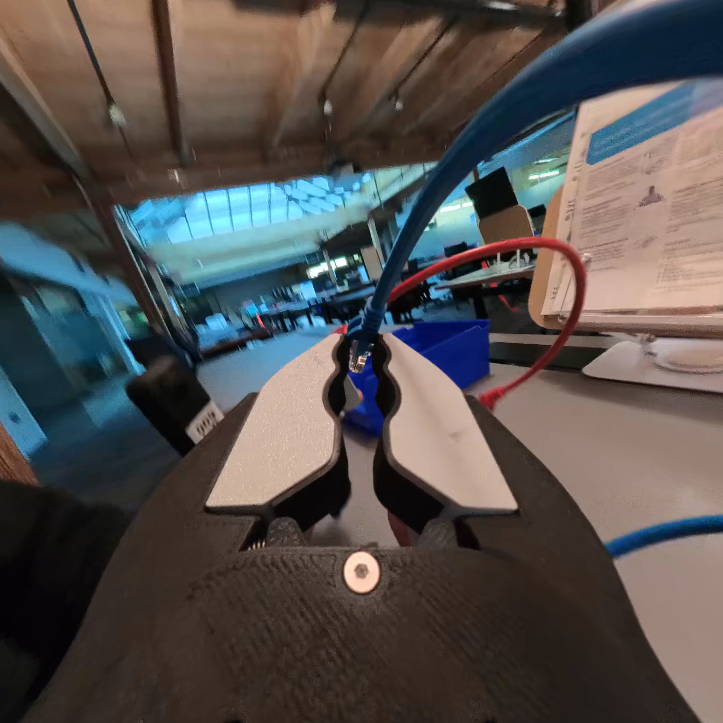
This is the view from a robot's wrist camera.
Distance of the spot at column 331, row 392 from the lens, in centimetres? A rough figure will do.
approximately 10cm
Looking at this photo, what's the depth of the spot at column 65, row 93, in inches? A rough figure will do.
approximately 116in
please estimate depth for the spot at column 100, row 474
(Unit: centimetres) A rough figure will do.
approximately 274cm
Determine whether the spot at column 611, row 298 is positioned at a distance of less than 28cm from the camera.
no
